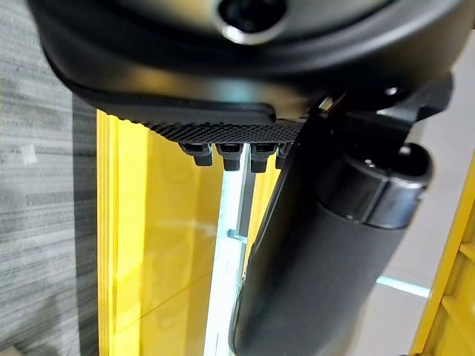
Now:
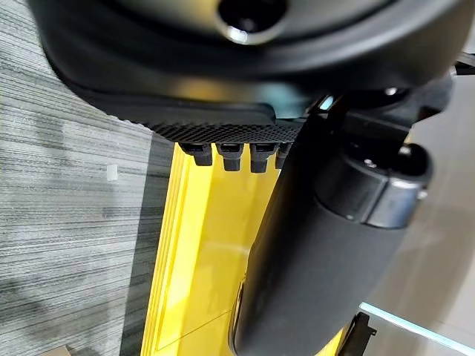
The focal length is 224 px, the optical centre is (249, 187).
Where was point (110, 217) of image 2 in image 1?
[37, 205]
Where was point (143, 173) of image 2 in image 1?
[69, 153]
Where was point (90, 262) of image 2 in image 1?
[23, 256]
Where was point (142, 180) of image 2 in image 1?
[68, 161]
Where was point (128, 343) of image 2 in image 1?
[87, 333]
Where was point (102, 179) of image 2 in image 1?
[17, 162]
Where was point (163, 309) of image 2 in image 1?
[114, 292]
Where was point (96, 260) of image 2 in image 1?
[30, 254]
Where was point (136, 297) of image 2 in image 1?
[87, 287]
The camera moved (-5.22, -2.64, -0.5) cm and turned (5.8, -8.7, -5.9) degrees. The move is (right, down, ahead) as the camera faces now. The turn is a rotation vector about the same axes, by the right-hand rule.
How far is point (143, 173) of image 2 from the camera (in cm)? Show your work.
In image 1: (69, 153)
Lens distortion: small
With the camera's turn undone = (69, 153) rotated by (-5.8, 8.7, 5.9) degrees = (124, 163)
Parallax in x = 124 - 143 = -19 px
Pixels from centre = 124 - 249 = -125 px
Depth = (focal length * move right - pixels from centre * move ahead) / parallax = (224 * (-5.22) - (-125) * (-0.5)) / (-19) = (-1169.28 - 62.5) / (-19) = -1231.78 / (-19) = 64.8 cm
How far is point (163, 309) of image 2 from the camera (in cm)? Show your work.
In image 1: (114, 292)
Lens distortion: small
With the camera's turn undone = (114, 292) rotated by (-5.8, 8.7, 5.9) degrees = (141, 299)
Parallax in x = 141 - 163 = -22 px
Pixels from centre = 141 - 249 = -108 px
Depth = (focal length * move right - pixels from centre * move ahead) / parallax = (224 * (-5.22) - (-108) * (-0.5)) / (-22) = (-1169.28 - 54) / (-22) = -1223.28 / (-22) = 55.6 cm
